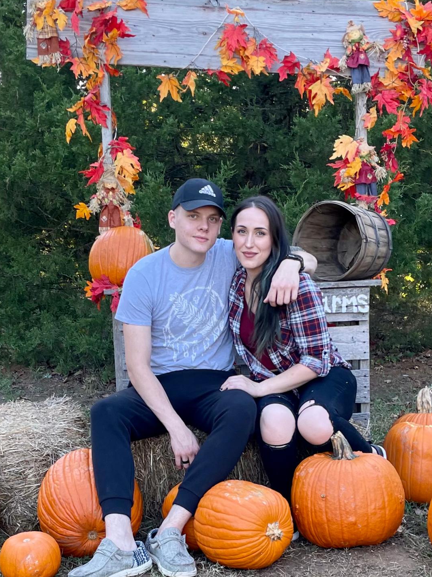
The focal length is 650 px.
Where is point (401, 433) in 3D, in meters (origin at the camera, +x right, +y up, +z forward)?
(0.83, -0.64, 2.87)

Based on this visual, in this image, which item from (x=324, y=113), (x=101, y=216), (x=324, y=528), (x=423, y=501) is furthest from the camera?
(x=324, y=113)

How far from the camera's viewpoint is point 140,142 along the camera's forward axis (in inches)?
204

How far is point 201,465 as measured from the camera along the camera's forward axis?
7.90 feet

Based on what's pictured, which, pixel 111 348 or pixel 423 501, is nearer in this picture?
pixel 423 501

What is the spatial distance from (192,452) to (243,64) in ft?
7.41

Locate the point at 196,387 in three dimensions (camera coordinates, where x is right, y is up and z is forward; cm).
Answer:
(-8, -40, 266)

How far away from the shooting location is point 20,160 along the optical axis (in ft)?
16.2

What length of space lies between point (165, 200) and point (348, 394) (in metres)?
2.64

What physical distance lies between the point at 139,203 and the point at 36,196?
933 millimetres

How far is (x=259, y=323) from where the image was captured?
2.65 metres

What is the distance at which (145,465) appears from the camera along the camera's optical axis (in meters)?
2.83

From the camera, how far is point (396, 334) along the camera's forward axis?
5720 millimetres

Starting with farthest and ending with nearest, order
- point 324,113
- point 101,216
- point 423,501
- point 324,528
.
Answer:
point 324,113 → point 101,216 → point 423,501 → point 324,528

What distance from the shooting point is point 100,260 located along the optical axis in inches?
138

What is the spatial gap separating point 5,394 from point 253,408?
3341 mm

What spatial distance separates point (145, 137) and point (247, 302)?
9.45ft

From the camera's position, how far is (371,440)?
137 inches

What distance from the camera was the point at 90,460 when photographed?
257cm

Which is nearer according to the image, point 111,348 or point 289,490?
point 289,490

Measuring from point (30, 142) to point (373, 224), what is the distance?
2.98 metres

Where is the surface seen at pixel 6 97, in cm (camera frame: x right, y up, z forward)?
(-167, 152, 521)

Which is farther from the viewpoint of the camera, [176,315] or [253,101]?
[253,101]
